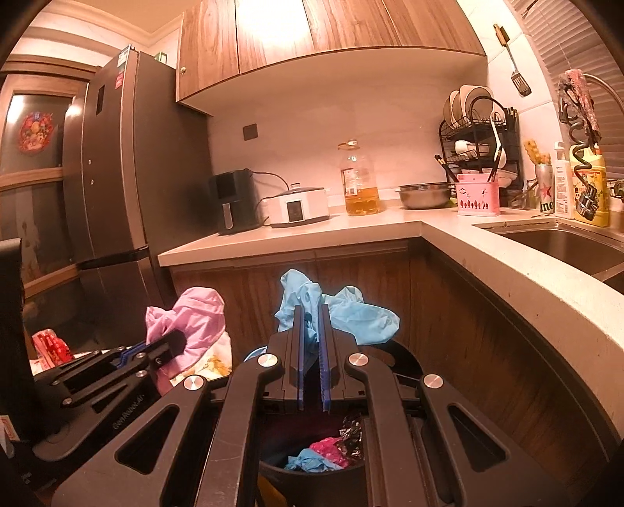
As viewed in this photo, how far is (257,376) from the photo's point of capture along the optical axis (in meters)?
0.07

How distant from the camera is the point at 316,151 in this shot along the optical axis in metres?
1.19

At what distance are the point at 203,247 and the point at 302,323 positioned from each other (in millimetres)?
826

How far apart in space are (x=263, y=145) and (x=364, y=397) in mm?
1358

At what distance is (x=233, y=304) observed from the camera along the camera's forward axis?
0.85 metres

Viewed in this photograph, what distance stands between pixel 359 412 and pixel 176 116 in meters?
1.32

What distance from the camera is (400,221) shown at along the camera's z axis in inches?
26.74

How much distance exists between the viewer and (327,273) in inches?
29.92

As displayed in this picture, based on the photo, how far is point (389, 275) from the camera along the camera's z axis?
727 mm

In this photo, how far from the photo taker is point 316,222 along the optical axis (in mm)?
990

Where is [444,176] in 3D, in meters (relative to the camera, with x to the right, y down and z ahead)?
(0.724, -0.425, 1.108)

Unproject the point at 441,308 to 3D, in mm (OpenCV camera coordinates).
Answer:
(361, 147, 581)

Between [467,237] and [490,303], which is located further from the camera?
[467,237]

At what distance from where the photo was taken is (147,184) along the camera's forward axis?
0.79 m

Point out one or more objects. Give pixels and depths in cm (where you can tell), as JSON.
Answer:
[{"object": "sink", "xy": [562, 242]}, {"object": "dark fridge", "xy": [117, 176], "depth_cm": 65.6}, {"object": "crumpled blue glove", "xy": [351, 312], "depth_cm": 14.4}]

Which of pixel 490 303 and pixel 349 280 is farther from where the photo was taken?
pixel 349 280

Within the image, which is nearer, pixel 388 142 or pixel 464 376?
pixel 464 376

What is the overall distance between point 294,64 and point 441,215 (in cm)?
86.9
